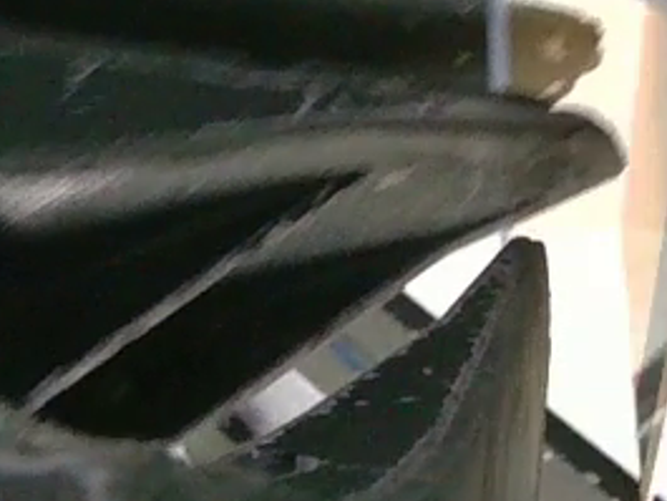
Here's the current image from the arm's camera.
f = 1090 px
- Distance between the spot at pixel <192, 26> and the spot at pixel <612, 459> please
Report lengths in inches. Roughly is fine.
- 10in
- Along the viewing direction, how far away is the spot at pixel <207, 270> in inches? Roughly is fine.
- 5in
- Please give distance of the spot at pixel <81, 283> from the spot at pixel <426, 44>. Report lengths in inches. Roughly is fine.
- 2in
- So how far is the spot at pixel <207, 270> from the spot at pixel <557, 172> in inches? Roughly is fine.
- 2in
